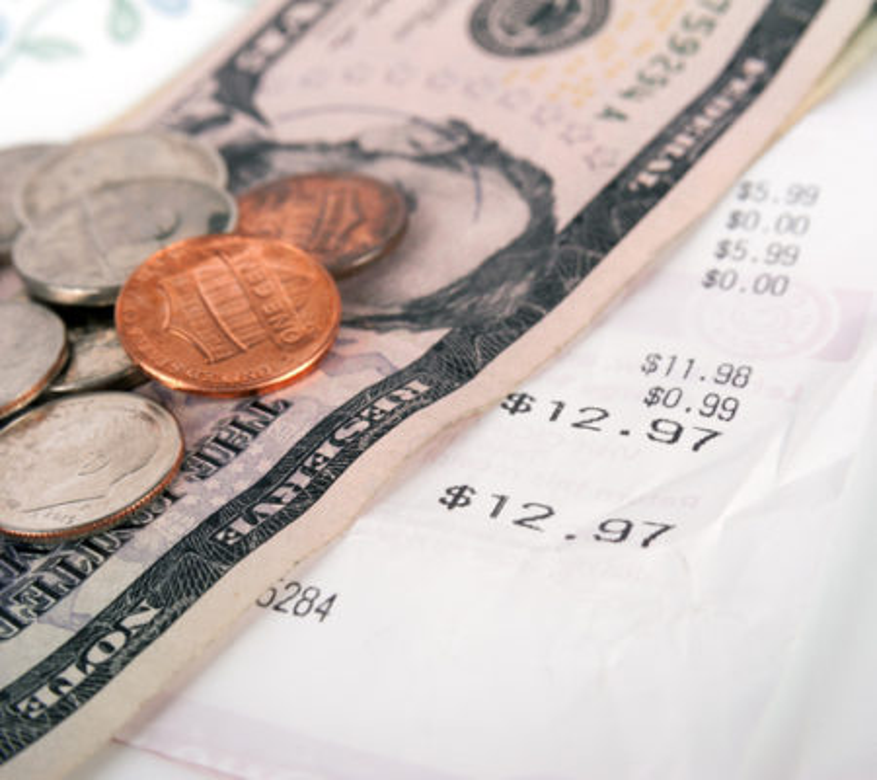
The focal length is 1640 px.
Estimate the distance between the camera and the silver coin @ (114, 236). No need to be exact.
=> 151 mm.
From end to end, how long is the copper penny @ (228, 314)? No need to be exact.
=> 19 mm.
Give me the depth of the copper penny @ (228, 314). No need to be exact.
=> 140 mm.
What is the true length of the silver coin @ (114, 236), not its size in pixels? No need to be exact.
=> 20 mm.
